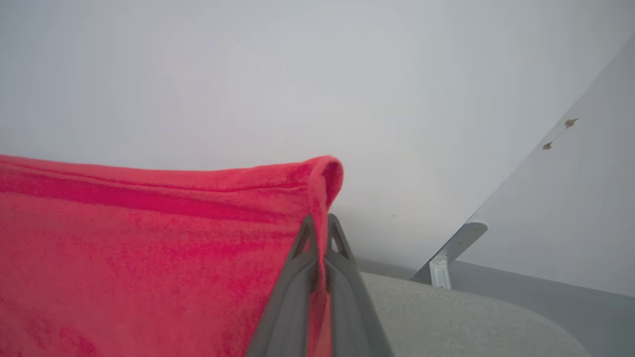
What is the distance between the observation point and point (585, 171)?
0.314m

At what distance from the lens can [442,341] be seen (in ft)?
0.729

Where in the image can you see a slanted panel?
[570,208]

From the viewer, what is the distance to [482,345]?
0.236 m

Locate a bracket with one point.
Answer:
[446,258]

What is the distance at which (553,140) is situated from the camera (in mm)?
286

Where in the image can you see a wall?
(198, 75)

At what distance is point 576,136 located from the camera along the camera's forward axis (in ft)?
0.912
